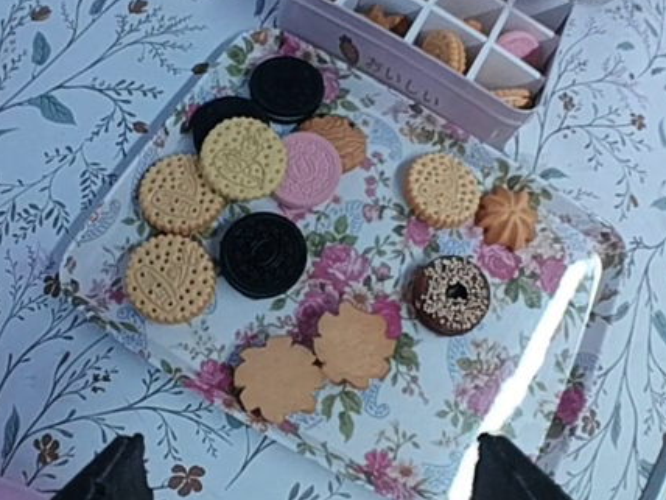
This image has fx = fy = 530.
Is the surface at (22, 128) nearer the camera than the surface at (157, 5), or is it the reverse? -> The surface at (22, 128).
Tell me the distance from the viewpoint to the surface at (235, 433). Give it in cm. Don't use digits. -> Twenty-six centimetres.
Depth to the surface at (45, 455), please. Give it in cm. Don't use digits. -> Twenty-four centimetres.
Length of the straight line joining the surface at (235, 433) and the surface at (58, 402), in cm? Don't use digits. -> Ten centimetres.
